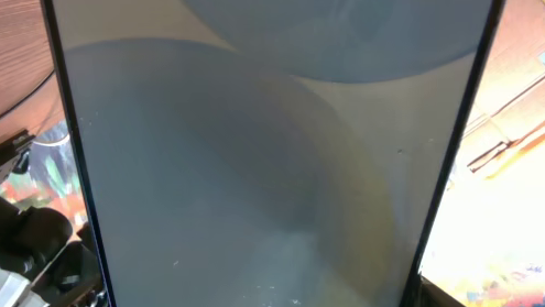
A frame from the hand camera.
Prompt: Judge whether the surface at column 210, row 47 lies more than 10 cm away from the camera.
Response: no

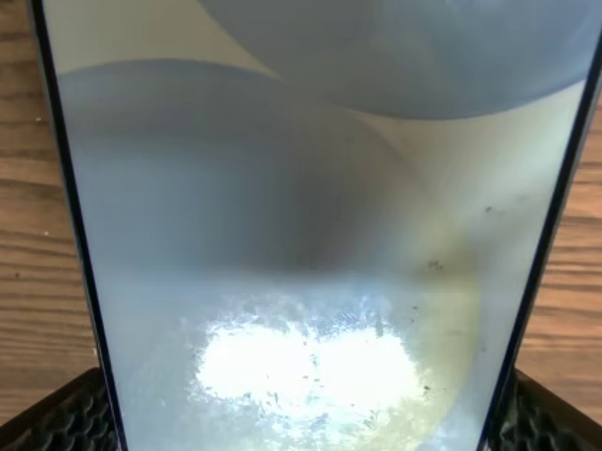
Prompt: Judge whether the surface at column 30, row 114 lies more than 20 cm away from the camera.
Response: no

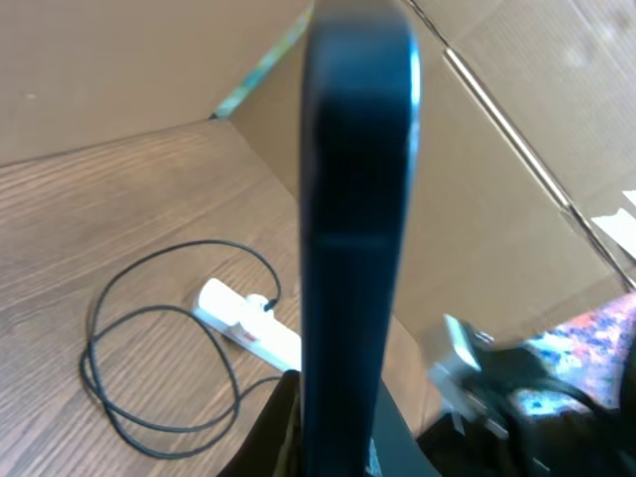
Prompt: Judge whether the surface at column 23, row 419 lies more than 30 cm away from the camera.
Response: yes

